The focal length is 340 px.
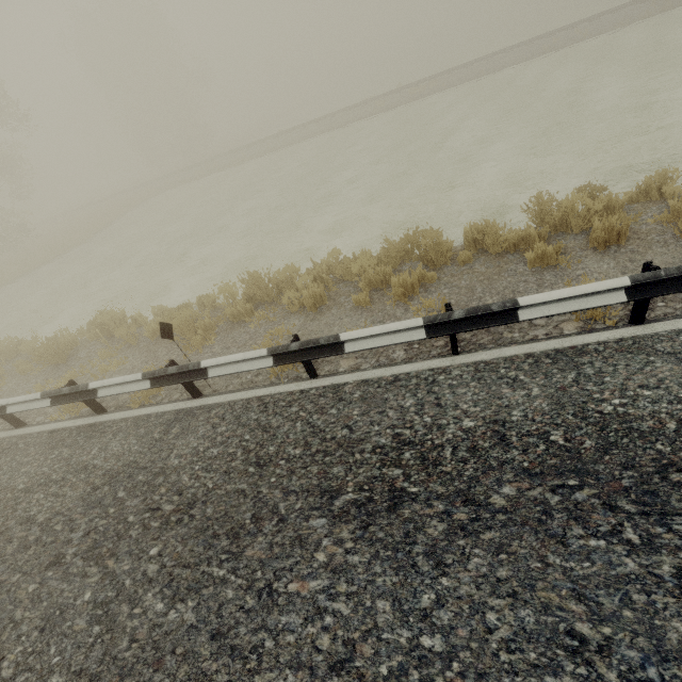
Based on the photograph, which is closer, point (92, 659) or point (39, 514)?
point (92, 659)

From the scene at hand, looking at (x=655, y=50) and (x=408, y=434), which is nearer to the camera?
(x=408, y=434)

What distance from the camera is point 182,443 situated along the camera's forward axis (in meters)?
4.59

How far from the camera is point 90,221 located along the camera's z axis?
97.2 feet

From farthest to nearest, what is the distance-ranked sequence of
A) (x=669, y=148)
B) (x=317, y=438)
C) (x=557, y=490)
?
(x=669, y=148)
(x=317, y=438)
(x=557, y=490)

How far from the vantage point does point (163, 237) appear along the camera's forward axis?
61.1 feet

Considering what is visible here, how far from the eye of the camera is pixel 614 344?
12.2 ft

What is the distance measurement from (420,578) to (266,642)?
1.25 meters

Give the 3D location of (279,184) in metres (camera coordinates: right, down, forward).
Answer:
(-3.65, -9.29, 20.30)

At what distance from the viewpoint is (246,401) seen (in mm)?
4918

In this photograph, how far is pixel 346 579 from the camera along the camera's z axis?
2.72 meters

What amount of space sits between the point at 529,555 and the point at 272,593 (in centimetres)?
202

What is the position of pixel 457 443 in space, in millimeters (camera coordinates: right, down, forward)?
(1146, 1010, 3350)

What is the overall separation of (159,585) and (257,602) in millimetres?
1062

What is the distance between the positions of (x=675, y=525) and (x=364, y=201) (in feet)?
40.0

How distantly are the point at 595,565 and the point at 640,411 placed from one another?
1.49 m

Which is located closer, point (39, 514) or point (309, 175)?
point (39, 514)

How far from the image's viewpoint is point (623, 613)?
6.91 feet

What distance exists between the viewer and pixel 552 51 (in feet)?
79.3

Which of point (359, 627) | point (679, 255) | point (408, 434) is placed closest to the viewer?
point (359, 627)

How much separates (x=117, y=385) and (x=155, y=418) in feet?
2.40
